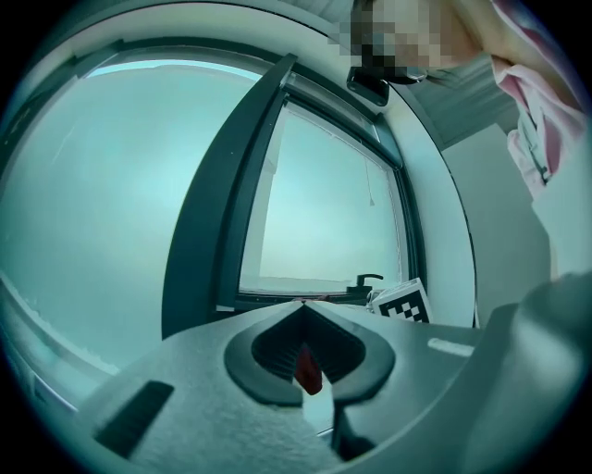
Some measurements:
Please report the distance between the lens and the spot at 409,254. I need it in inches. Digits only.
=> 24.4
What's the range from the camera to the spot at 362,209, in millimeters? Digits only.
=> 583
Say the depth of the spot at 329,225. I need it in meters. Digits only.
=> 0.477
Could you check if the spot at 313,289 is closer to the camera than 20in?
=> yes
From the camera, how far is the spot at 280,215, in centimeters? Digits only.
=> 40.5
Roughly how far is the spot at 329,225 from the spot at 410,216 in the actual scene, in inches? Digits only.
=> 21.6
